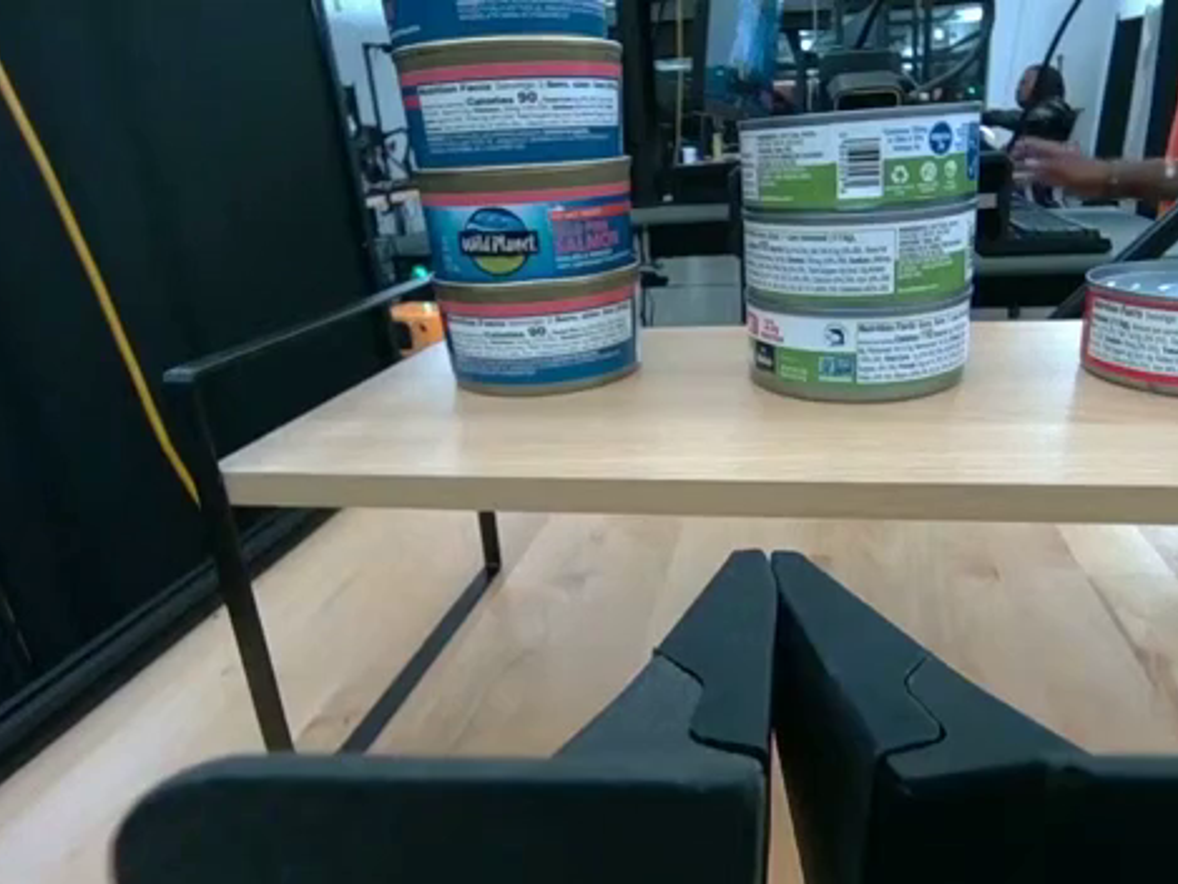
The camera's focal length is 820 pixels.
The length of the blue-labelled salmon can located at 528,224 is what?
~7.9 cm
7 cm of clearance, enough for the blue-labelled salmon can located at 528,224? Return a boolean.
true
What's the range from the camera to the blue-labelled salmon can located at 528,224?
~30.5 cm
How far into the scene is the green-labelled tuna tin located at 852,159, counting from the camera?
~26.6 cm
Any idea how wide the green-labelled tuna tin located at 852,159 is?
~3.0 cm
